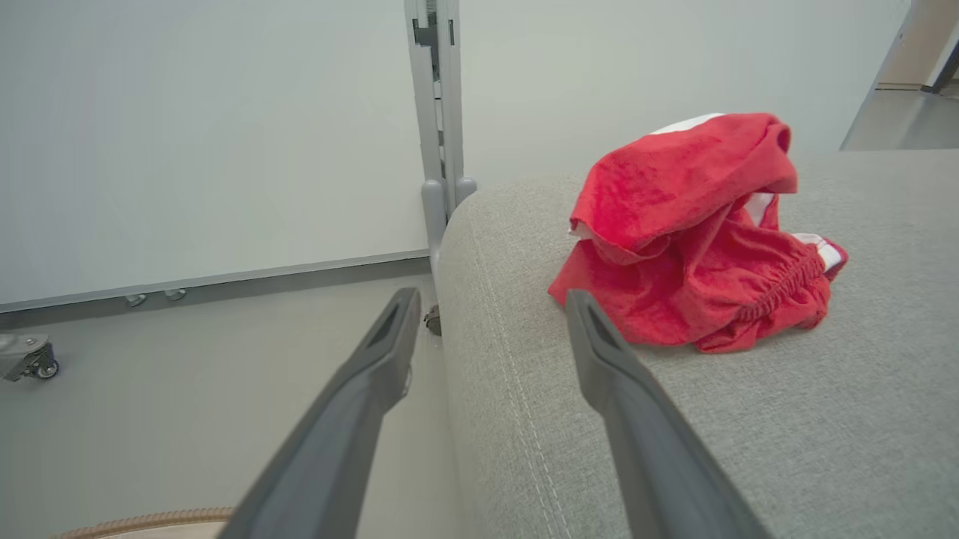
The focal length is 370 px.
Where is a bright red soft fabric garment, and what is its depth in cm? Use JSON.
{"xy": [694, 272], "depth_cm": 20.0}
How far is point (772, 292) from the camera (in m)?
0.198
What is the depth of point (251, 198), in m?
0.668
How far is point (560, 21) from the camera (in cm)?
59.8
